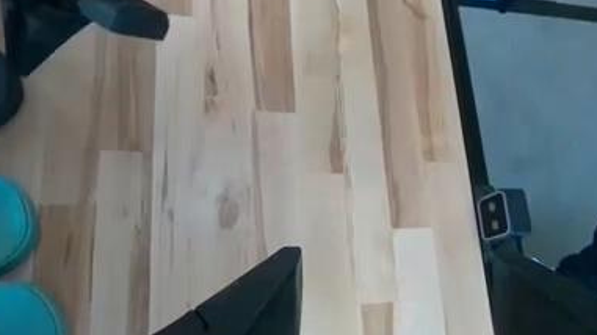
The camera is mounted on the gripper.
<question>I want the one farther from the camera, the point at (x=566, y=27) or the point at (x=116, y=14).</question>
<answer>point at (x=566, y=27)</answer>
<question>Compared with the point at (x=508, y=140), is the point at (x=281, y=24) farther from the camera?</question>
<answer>nope</answer>
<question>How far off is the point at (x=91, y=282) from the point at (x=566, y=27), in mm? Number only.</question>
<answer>1829</answer>
